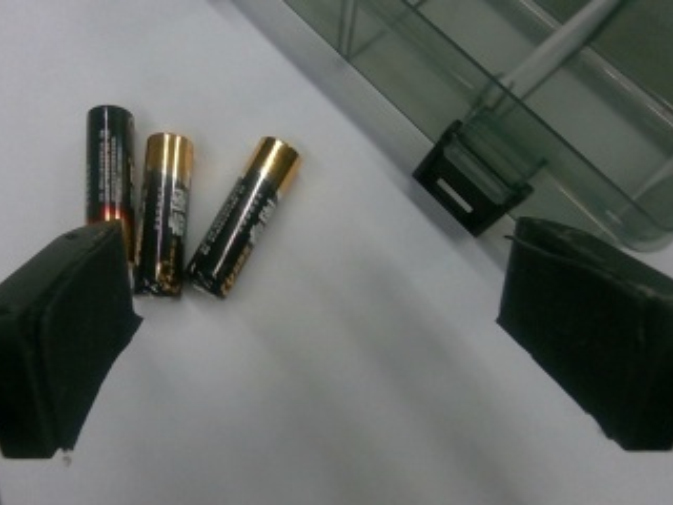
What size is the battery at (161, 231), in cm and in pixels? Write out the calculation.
True span ≈ 4.8 cm
Edges: (156, 295), (169, 133)
Span in the image = √((169 - 156)² + (295 - 133)²) = 163 px
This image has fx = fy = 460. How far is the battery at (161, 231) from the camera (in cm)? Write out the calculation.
Distance = focal length · true span / span in the image = 460 · 4.8 / 163 = 13.5 cm
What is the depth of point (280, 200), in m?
0.142
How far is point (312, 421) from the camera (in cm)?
12.8
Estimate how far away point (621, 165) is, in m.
0.142
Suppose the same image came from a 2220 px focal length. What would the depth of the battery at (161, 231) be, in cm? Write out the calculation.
Distance = focal length · true span / span in the image = 2220 · 4.8 / 163 = 65.4 cm
